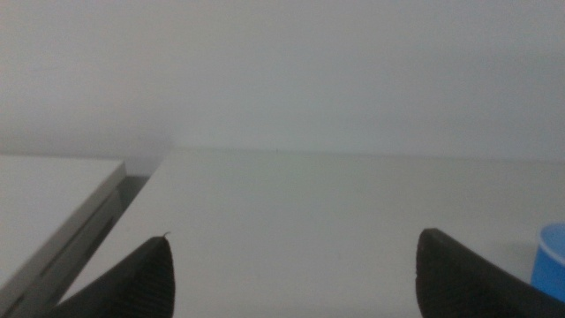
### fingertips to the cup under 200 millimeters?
No.

